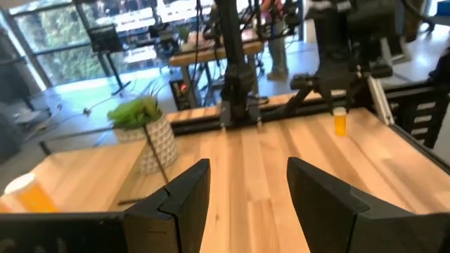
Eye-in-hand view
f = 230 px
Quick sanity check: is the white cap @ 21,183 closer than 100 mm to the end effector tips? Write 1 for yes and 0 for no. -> 0
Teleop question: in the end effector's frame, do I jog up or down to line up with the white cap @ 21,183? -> down
